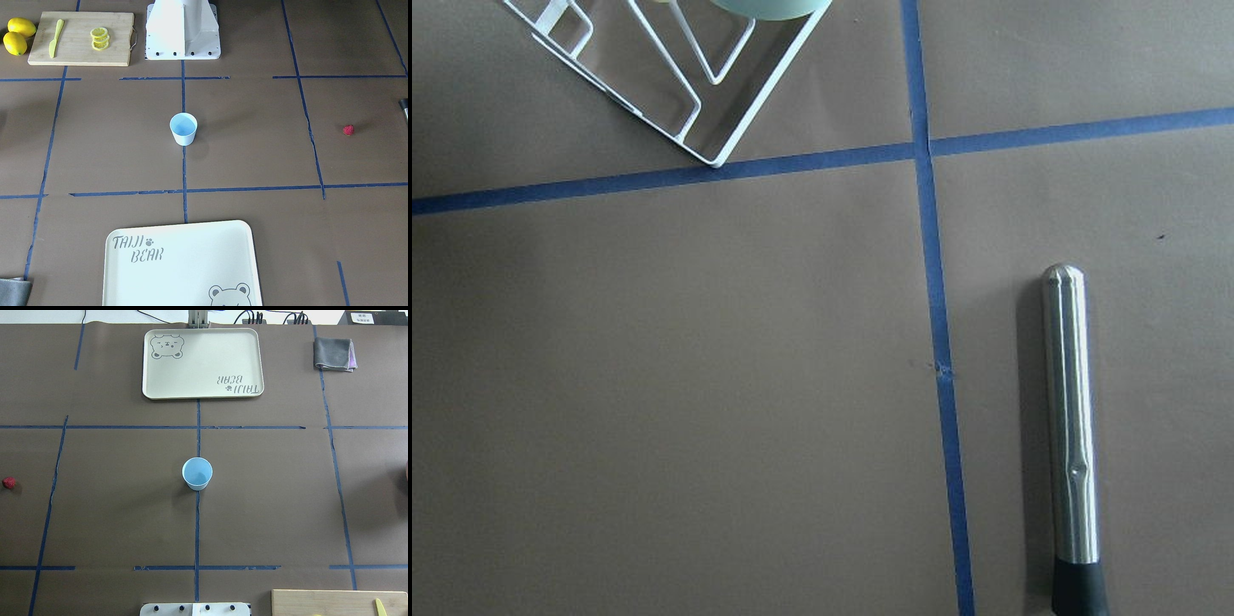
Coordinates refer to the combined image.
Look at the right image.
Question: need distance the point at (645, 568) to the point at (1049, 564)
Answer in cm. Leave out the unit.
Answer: 24.9

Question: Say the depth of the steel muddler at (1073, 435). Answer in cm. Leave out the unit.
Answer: 34.5

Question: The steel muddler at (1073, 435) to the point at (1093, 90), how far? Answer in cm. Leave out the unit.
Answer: 20.3

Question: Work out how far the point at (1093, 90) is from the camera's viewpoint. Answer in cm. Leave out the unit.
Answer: 35.1

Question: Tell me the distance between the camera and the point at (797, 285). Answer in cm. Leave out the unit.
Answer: 36.0

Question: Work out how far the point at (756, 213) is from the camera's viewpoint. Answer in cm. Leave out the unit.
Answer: 35.8

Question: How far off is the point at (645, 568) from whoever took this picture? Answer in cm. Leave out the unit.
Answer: 37.1

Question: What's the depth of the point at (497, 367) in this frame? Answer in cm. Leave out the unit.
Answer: 36.5

